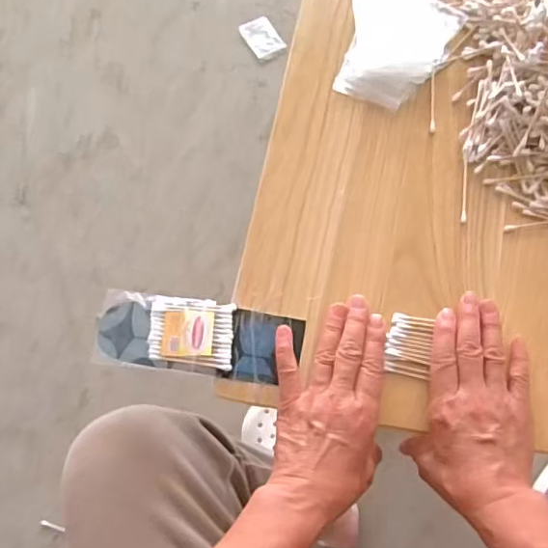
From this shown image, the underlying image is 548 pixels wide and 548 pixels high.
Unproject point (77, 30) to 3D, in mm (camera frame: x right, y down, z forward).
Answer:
(-397, -498, 1322)

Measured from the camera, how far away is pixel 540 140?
0.505 meters

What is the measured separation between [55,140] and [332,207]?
2.809ft

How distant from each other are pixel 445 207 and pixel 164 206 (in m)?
0.730

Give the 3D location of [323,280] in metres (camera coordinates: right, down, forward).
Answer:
(0.047, 0.007, 0.506)

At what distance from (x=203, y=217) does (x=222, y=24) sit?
0.446 m

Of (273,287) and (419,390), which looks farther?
(273,287)

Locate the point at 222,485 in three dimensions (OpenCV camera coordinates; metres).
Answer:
(-0.046, 0.197, 0.515)

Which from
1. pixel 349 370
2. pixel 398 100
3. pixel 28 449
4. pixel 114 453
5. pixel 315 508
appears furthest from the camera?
pixel 28 449

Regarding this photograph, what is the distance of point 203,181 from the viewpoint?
45.59 inches

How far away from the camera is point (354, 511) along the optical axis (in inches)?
33.31

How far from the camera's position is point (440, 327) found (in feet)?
1.505

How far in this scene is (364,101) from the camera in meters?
0.566

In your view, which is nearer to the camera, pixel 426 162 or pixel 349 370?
pixel 349 370

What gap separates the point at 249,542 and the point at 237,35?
113.5 centimetres

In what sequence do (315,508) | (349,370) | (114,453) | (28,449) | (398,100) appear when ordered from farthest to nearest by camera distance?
(28,449)
(398,100)
(114,453)
(349,370)
(315,508)

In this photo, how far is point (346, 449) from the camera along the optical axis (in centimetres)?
40.8

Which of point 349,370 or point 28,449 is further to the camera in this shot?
point 28,449

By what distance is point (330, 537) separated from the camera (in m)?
0.797

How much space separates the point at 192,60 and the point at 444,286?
3.113 feet

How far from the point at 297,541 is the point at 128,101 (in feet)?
3.492

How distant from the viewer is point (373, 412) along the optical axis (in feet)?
1.408

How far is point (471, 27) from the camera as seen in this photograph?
581 mm
